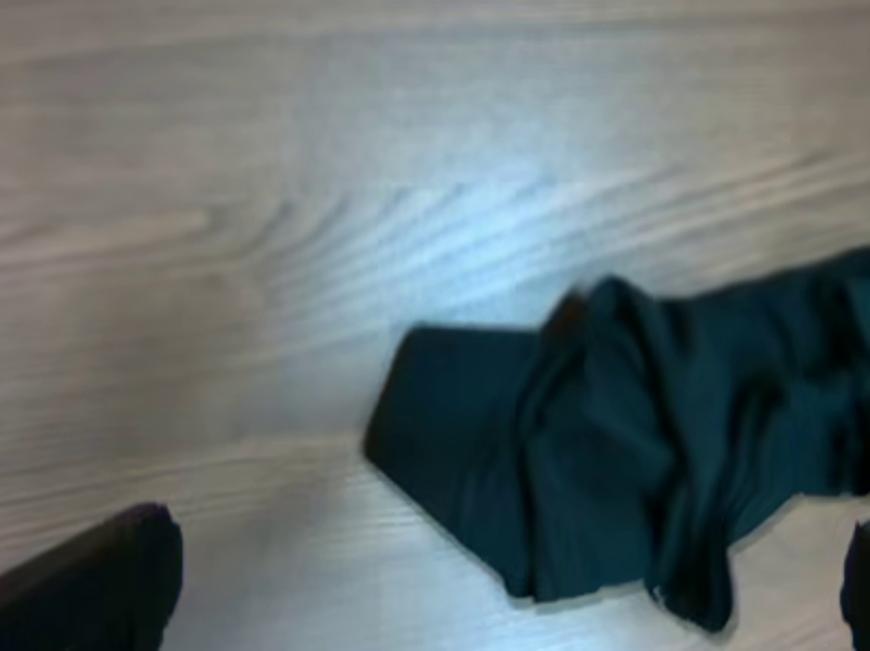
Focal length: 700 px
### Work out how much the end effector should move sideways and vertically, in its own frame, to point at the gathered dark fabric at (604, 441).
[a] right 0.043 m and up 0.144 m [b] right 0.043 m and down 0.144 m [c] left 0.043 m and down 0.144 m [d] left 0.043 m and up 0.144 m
[b]

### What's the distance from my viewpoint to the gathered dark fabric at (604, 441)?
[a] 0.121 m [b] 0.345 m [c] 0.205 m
[b]

